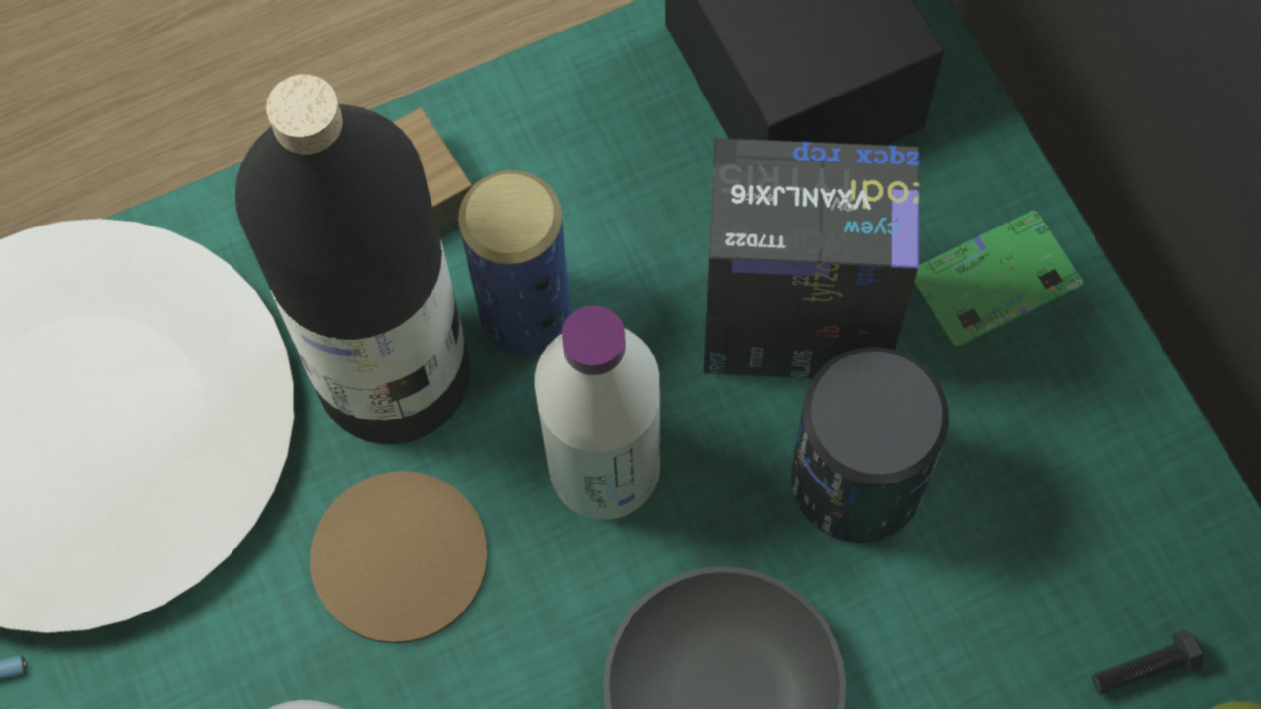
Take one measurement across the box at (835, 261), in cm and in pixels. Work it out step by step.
Actual span ≈ 10.3 cm
Edges: (710, 255), (918, 265)
Span in pixels = sqrt((918 - 710)^2 + (265 - 255)^2) = 208 px
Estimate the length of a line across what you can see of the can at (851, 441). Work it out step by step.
Actual span ≈ 7.0 cm
Edges: (798, 431), (936, 458)
Span in pixels = sqrt((936 - 798)^2 + (458 - 431)^2) = 141 px
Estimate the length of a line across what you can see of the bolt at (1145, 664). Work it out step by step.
Actual span ≈ 6.0 cm
Edges: (1093, 682), (1200, 646)
Span in pixels = sqrt((1200 - 1093)^2 + (682 - 646)^2) = 113 px
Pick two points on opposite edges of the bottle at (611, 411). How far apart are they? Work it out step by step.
Actual span ≈ 5.9 cm
Edges: (540, 415), (659, 410)
Span in pixels = sqrt((659 - 540)^2 + (415 - 410)^2) = 119 px
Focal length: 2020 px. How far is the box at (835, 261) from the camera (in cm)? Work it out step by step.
Distance from the camera = focal length * actual span / span in pixels = 2020 * 10.3 / 208 = 100.0 cm
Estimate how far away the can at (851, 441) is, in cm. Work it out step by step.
Distance from the camera = focal length * actual span / span in pixels = 2020 * 7.0 / 141 = 100.3 cm
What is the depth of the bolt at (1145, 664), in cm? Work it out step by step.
Distance from the camera = focal length * actual span / span in pixels = 2020 * 6.0 / 113 = 107.3 cm
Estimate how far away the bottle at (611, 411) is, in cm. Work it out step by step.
Distance from the camera = focal length * actual span / span in pixels = 2020 * 5.9 / 119 = 100.2 cm
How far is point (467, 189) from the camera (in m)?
1.15
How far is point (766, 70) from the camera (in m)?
1.11
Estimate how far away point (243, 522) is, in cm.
109.5
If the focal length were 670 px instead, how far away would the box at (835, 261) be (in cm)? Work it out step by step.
Distance from the camera = focal length * actual span / span in pixels = 670 * 10.3 / 208 = 33.2 cm
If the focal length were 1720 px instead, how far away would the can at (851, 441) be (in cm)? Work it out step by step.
Distance from the camera = focal length * actual span / span in pixels = 1720 * 7.0 / 141 = 85.4 cm
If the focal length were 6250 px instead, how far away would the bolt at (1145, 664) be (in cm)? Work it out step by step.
Distance from the camera = focal length * actual span / span in pixels = 6250 * 6.0 / 113 = 331.9 cm
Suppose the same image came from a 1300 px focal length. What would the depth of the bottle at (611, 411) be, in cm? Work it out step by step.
Distance from the camera = focal length * actual span / span in pixels = 1300 * 5.9 / 119 = 64.5 cm
